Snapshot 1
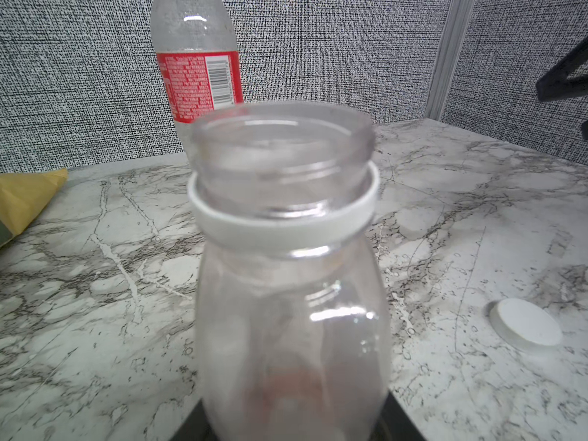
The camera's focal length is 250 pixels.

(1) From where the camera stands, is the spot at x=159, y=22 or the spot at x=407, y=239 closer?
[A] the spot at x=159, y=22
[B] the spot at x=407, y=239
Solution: [A] the spot at x=159, y=22
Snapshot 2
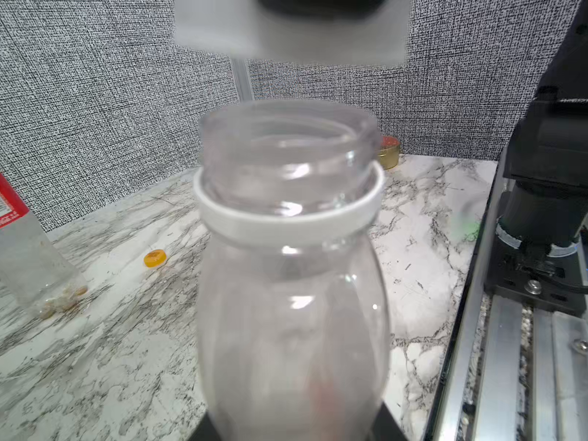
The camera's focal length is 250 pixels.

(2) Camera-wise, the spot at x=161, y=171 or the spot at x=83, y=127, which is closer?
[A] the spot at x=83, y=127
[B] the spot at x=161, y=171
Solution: [A] the spot at x=83, y=127
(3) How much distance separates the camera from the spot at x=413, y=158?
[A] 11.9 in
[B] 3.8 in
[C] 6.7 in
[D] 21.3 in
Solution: [D] 21.3 in
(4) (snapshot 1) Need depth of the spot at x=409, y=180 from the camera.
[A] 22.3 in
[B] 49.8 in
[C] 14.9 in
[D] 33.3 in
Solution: [C] 14.9 in
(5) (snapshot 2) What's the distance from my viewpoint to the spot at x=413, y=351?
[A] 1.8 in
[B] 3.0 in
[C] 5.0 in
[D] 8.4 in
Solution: [D] 8.4 in
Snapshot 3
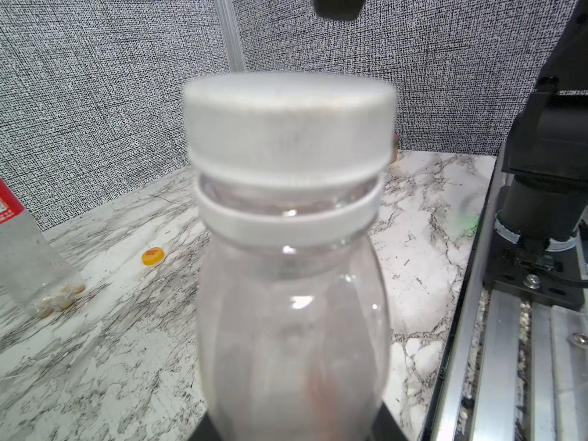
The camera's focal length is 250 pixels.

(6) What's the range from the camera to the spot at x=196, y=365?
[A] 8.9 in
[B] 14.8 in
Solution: [A] 8.9 in
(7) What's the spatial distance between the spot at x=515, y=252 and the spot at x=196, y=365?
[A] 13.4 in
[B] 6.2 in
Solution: [A] 13.4 in
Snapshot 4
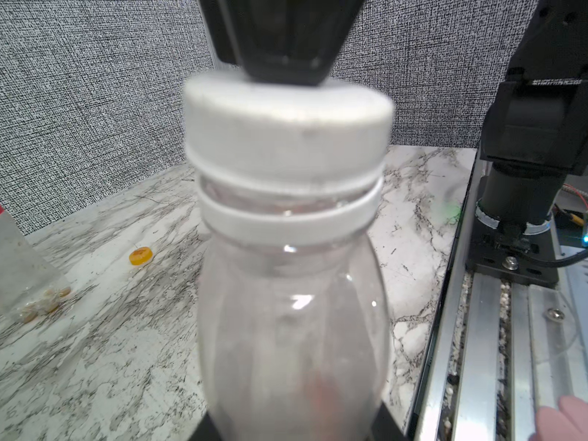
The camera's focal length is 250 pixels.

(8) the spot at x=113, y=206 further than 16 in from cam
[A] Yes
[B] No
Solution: [A] Yes
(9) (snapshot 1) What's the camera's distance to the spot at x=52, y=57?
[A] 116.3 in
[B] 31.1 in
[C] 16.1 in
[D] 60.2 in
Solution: [C] 16.1 in
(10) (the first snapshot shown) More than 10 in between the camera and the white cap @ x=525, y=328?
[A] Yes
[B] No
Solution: [B] No
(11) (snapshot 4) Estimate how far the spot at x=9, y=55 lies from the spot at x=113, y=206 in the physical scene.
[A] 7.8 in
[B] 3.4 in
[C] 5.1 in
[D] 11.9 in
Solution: [D] 11.9 in
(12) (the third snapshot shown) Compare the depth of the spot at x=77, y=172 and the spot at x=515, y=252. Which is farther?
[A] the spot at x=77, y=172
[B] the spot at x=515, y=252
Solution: [A] the spot at x=77, y=172
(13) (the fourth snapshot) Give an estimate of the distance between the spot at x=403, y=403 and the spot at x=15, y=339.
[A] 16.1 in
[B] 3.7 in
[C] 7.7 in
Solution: [A] 16.1 in
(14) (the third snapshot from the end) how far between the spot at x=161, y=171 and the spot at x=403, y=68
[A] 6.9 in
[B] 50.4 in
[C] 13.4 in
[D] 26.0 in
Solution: [D] 26.0 in
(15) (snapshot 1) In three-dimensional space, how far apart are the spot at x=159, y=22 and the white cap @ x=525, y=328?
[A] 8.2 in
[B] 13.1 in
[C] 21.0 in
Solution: [B] 13.1 in
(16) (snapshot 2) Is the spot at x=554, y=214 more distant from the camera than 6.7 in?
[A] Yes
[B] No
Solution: [A] Yes
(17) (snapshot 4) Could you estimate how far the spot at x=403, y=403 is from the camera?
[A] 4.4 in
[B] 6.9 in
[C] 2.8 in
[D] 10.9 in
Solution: [B] 6.9 in
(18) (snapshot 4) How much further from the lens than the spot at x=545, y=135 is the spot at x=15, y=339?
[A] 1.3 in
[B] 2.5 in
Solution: [B] 2.5 in
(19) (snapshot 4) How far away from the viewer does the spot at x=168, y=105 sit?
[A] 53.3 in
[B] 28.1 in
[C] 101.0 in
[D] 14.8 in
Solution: [B] 28.1 in
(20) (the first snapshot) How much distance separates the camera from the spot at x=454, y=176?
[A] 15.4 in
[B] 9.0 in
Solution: [A] 15.4 in
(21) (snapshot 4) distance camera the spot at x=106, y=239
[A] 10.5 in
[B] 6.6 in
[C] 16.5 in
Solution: [C] 16.5 in
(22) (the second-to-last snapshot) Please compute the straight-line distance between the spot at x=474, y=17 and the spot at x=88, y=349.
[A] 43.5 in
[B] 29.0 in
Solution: [B] 29.0 in
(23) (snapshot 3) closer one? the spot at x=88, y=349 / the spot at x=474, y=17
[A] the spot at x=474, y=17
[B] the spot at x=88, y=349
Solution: [B] the spot at x=88, y=349
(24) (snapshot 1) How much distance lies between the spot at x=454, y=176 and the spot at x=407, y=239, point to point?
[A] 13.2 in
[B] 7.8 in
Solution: [B] 7.8 in
